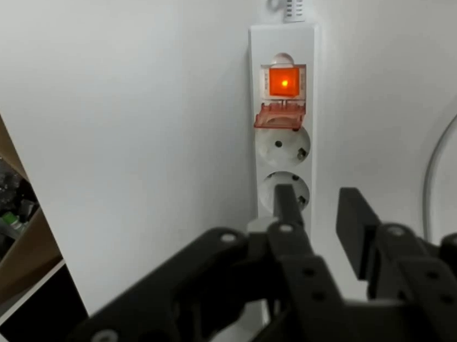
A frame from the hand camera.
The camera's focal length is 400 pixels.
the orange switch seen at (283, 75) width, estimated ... 2.0 cm.
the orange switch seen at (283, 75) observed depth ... 28.0 cm.
